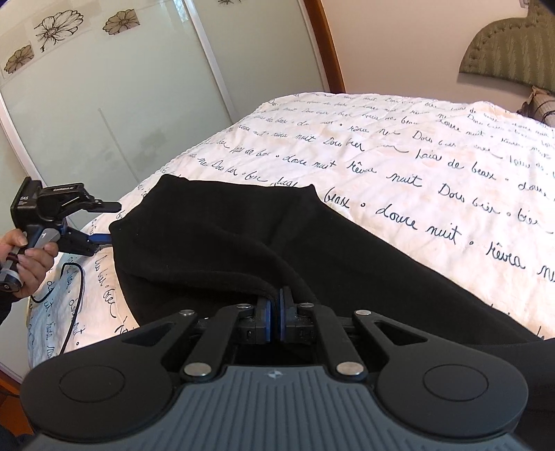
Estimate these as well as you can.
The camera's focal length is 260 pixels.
What depth does the camera see the white bedcover at column 416, row 156 at? Around 11.7 inches
Under 23 inches from the camera, pixel column 214, row 103? No
What is the depth value of pixel column 108, row 292? Around 10.4 inches
